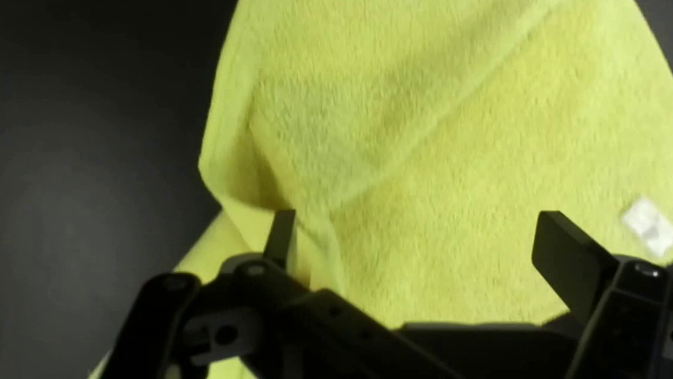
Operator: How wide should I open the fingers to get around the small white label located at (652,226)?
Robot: 0.7 inches
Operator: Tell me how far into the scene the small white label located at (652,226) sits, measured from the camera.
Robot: 9.9 inches
